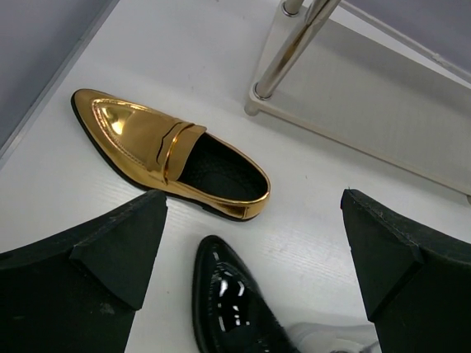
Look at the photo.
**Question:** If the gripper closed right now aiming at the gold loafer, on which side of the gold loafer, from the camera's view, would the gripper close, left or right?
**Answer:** right

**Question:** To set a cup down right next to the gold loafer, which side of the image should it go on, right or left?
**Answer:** left

